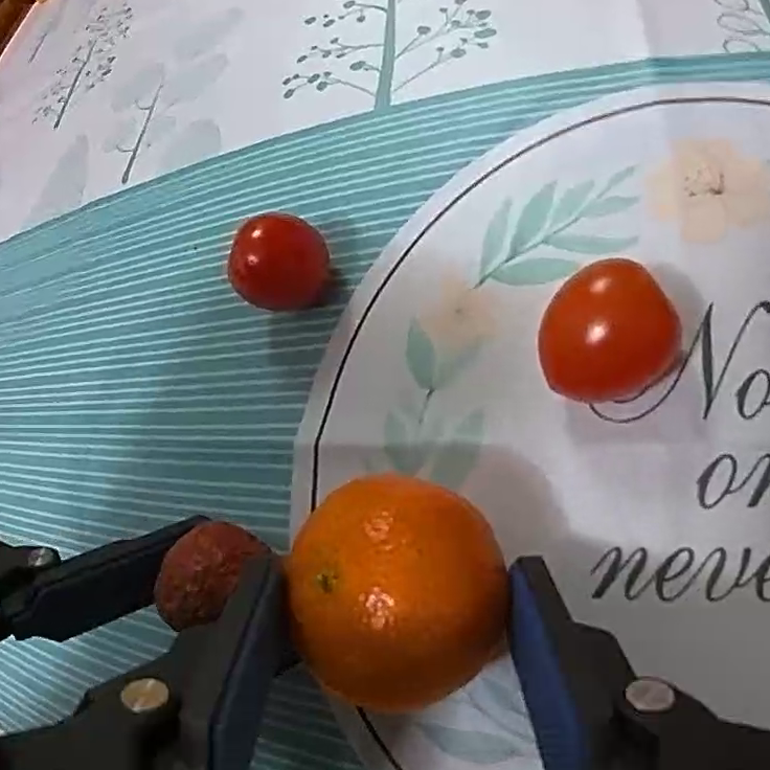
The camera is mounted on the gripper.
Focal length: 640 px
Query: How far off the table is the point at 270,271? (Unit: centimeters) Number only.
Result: 2.0
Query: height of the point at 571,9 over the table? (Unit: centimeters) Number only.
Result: 0.0
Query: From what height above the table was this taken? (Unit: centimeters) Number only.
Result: 13.2
